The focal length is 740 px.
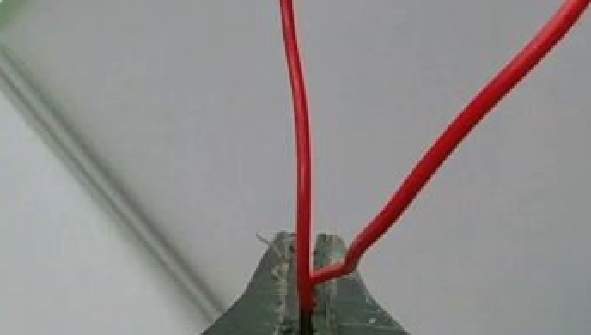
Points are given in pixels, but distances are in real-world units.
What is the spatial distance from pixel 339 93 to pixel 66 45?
37.6 cm

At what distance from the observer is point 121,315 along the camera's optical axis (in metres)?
0.992

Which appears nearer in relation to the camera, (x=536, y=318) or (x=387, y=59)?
(x=387, y=59)

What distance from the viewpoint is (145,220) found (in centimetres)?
107.0

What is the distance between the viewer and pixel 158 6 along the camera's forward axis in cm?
91.7

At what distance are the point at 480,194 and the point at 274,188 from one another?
0.268 meters

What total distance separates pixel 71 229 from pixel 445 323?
1.697 feet

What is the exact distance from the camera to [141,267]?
41.72 inches

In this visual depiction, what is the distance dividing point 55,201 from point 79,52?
201mm

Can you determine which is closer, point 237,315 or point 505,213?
point 237,315

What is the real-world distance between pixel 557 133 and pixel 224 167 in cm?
42.6

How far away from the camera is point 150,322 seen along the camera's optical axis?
3.358 ft

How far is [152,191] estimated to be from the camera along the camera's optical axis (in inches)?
41.46

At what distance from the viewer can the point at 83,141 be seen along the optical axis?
1050 millimetres

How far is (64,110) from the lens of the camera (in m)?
1.038

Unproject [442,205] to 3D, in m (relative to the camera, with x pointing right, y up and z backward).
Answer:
(0.182, -0.047, -0.920)

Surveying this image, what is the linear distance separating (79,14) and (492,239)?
598 millimetres

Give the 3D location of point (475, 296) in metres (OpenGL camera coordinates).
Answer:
(0.234, -0.167, -0.965)

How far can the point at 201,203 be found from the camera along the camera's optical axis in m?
1.035

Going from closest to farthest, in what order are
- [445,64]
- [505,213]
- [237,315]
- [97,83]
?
[237,315]
[445,64]
[505,213]
[97,83]

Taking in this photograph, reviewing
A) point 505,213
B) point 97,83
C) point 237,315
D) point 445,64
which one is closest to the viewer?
point 237,315

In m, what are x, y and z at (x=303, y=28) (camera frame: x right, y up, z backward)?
(0.009, 0.164, -0.871)
